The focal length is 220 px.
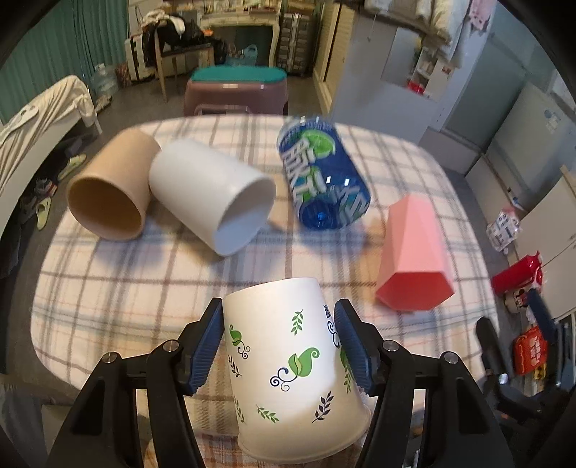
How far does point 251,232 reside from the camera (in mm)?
200

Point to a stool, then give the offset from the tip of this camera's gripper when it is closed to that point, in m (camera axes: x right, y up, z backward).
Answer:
(236,90), offset (-0.124, 0.481, -0.381)

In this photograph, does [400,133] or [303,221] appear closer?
[303,221]

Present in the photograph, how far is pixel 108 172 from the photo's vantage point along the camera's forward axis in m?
0.129

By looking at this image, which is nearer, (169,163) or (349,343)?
(349,343)

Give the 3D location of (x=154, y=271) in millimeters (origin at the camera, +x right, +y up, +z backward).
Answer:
(-112, -23, -177)

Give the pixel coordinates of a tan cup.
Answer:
(112, 191)

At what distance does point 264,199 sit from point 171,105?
1717 millimetres

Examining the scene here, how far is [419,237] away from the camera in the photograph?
15.2cm

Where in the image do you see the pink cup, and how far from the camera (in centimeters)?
(414,259), 14.0 centimeters

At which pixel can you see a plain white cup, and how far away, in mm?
(212, 194), 141 mm

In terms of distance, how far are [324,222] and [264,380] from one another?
5.87 inches

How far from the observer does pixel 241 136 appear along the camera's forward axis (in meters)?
0.279

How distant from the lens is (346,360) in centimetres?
9.1

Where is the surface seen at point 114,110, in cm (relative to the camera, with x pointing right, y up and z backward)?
(-151.1, 124.5, -131.2)

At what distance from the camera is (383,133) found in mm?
1094

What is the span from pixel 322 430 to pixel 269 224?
0.579ft

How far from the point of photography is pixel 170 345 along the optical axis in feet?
0.240

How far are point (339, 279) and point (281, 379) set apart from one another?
4.89 inches

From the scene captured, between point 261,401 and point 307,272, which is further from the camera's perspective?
point 307,272

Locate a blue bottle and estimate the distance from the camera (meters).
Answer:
(320, 176), 0.164 meters

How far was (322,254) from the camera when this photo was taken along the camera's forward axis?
20.1 centimetres
